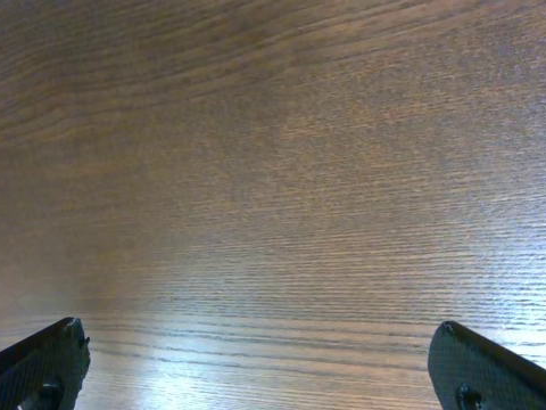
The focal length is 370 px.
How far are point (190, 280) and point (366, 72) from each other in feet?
0.512

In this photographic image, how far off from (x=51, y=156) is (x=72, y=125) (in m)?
0.030

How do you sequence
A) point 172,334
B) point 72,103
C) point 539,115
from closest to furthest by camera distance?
point 539,115
point 72,103
point 172,334

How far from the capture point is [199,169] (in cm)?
20.9

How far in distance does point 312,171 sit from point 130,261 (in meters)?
0.137

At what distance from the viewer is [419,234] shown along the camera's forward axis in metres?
0.182

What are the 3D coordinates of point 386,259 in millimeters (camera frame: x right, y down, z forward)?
(57, 28, 190)

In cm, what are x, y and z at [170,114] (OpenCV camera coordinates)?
(-5.8, -5.1, 20.5)

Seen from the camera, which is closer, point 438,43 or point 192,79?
point 438,43

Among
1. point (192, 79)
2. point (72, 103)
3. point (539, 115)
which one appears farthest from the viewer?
point (72, 103)

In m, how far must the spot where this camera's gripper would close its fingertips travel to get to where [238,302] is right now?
0.132

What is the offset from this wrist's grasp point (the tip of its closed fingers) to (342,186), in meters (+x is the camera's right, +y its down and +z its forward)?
(0.039, -0.044, 0.092)

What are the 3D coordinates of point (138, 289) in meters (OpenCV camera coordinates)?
(-0.091, 0.057, 0.246)

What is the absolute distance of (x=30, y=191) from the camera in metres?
0.254

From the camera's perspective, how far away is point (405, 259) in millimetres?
187

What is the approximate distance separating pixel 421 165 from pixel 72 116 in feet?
0.673

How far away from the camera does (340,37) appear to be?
17.0 centimetres

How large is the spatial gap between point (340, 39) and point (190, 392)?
241 millimetres

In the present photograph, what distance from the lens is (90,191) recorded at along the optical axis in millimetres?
237

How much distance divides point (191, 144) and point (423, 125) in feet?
0.393

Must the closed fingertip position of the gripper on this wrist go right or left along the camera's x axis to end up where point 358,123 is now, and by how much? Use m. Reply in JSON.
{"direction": "right", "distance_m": 0.045}

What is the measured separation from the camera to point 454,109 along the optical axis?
0.164 meters

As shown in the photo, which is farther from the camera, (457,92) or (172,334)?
(172,334)

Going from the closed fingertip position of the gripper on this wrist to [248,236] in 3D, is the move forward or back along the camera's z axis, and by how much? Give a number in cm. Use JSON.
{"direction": "forward", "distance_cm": 11.5}

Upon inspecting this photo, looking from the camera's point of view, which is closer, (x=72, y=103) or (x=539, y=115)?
(x=539, y=115)

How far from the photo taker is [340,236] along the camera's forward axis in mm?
194

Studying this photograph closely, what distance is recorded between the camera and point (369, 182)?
0.601 feet
